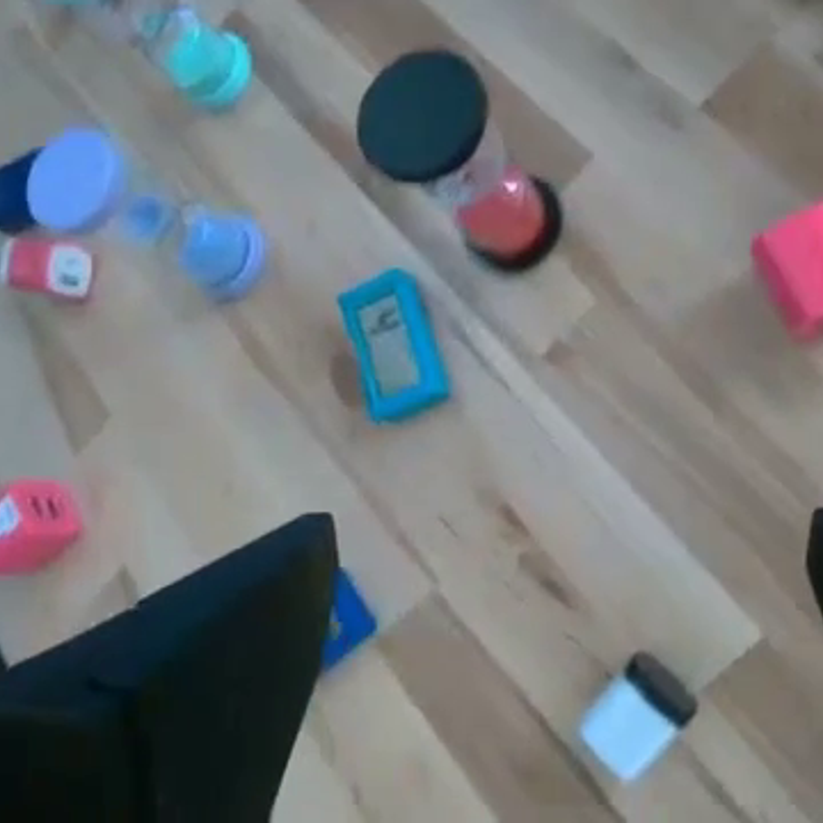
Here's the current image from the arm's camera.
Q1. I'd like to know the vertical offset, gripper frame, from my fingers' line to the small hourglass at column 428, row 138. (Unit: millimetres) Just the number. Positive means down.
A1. -54

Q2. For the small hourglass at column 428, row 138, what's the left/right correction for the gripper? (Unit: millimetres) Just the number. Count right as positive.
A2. -40

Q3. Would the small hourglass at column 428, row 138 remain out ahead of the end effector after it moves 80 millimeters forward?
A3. yes

